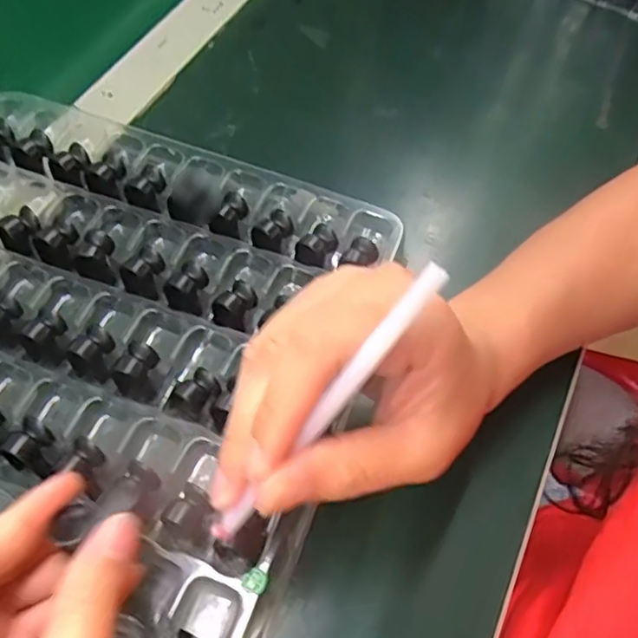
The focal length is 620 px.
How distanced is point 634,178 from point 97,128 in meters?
0.298

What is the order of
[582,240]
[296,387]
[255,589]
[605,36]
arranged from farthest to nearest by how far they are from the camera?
[605,36]
[582,240]
[255,589]
[296,387]

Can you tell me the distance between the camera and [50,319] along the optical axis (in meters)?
0.288

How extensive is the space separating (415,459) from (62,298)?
0.646ft

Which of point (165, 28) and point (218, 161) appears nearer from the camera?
point (218, 161)

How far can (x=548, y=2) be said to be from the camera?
0.504 metres

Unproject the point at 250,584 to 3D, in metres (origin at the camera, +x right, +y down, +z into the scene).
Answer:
(-0.026, 0.100, 0.234)

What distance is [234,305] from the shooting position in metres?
0.298

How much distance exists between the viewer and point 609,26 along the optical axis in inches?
19.84

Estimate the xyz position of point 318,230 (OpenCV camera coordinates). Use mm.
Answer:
(0, -46, 325)

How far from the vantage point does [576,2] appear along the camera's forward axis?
50.0 cm

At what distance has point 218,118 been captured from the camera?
16.04 inches

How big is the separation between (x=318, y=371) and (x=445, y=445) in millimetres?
61

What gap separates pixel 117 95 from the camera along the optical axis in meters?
0.414

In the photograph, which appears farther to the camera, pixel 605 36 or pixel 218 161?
pixel 605 36

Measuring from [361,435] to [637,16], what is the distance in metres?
0.466

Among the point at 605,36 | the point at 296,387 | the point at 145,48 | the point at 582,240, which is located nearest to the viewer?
the point at 296,387

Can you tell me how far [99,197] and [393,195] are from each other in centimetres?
36.6

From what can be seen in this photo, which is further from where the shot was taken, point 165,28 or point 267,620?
point 165,28

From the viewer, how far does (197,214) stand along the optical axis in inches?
13.26

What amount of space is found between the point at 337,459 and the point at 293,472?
15 mm

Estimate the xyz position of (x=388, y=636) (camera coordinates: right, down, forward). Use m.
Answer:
(0.029, 0.130, 0.255)

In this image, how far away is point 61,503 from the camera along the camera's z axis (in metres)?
0.206
